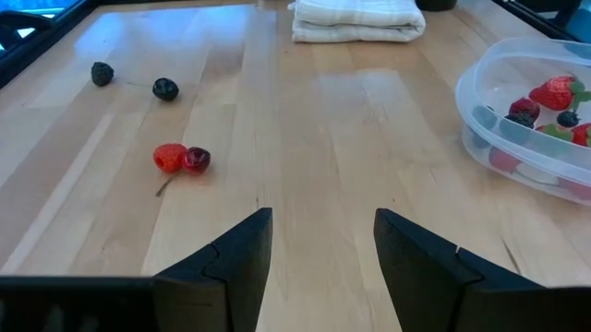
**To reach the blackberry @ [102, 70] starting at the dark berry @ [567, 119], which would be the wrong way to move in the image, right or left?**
right

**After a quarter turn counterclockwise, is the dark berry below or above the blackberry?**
above

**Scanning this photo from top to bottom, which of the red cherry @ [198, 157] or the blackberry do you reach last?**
the red cherry

